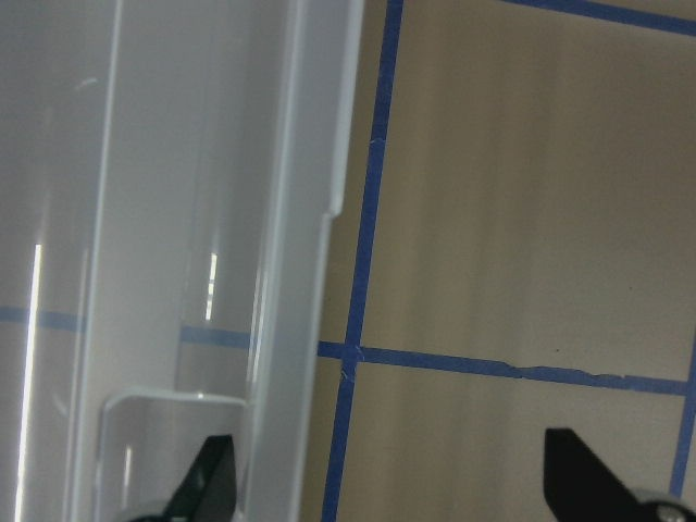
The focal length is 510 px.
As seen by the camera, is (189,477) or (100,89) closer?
(189,477)

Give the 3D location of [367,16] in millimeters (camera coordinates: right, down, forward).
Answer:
(10, -150, 311)

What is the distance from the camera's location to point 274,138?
0.311 m

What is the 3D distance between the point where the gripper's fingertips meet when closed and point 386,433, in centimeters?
17.8

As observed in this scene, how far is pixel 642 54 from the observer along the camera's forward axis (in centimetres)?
32.6

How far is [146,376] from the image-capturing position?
1.030ft

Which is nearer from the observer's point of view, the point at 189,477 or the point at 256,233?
the point at 189,477

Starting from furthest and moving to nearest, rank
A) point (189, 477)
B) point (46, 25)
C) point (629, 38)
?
point (629, 38) > point (46, 25) > point (189, 477)

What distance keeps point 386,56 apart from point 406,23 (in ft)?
0.077

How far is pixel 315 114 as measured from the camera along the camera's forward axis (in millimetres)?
312

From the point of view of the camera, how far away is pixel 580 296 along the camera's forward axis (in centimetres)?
33.4

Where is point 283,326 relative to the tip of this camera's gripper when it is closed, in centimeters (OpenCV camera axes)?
(-5.4, -1.6, 15.9)

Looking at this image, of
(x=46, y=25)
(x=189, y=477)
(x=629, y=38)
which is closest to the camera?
(x=189, y=477)

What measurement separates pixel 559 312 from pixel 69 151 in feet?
1.060

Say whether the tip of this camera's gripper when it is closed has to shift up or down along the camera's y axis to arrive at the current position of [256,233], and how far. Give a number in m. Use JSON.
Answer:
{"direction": "up", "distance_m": 0.075}

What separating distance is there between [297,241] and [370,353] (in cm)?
8.6

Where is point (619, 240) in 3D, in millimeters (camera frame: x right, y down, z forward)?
(178, -13, 333)

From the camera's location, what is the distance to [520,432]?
337 millimetres

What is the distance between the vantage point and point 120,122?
0.993 feet

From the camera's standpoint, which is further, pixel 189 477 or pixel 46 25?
pixel 46 25

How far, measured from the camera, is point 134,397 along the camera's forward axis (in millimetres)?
314

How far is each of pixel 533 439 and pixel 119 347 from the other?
274 millimetres

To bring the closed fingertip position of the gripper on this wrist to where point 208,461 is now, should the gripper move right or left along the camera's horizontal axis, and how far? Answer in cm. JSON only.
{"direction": "left", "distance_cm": 4.8}

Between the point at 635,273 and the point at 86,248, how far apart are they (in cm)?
35.1

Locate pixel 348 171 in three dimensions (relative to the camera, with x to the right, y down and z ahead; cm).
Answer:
(-0.1, -5.6, 31.6)

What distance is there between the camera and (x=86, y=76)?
299mm

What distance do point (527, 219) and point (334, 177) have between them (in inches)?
5.04
